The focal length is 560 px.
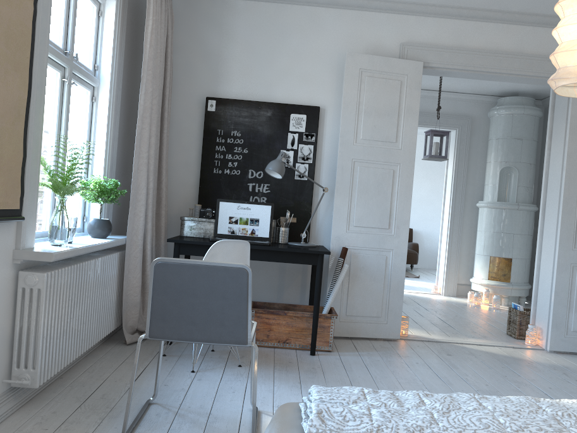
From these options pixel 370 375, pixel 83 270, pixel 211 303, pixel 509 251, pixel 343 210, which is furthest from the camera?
pixel 509 251

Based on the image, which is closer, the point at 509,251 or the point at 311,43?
the point at 311,43

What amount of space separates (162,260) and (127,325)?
1.85 metres

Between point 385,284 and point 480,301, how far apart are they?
2.93 m

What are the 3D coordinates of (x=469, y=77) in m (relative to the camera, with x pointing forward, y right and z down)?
(4.92, 1.59, -1.22)

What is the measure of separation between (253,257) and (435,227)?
8.50 m

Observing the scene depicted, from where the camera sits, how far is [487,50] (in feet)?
15.5

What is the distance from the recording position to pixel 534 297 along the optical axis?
5.07 meters

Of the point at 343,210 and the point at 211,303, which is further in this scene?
the point at 343,210

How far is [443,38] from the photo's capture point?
187 inches

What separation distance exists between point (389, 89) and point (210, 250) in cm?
219

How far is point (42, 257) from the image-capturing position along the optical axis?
2.58 m

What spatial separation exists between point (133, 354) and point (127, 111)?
5.99ft

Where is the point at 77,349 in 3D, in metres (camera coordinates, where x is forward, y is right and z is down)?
(3.14, -1.18, 0.75)

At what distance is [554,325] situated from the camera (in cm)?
472

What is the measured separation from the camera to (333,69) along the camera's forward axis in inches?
186

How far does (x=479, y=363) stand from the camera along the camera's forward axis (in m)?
4.18

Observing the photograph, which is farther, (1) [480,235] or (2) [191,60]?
(1) [480,235]

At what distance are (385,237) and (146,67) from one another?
2.29m

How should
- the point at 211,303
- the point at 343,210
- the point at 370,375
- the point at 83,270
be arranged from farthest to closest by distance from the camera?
the point at 343,210 > the point at 370,375 > the point at 83,270 > the point at 211,303

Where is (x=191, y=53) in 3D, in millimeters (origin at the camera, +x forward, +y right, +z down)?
(4701, -809, -1365)

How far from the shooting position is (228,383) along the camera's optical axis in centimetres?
325

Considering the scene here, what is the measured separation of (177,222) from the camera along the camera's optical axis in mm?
4720
